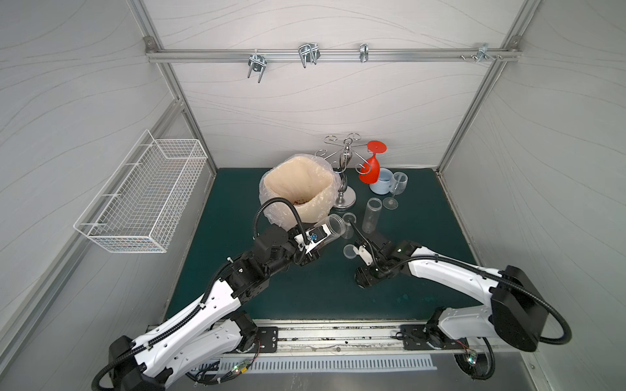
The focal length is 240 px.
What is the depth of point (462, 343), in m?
0.741
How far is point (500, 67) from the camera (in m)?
0.860
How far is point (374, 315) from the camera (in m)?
0.802
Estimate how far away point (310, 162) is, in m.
0.876
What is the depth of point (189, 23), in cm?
77.1
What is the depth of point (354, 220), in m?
0.914
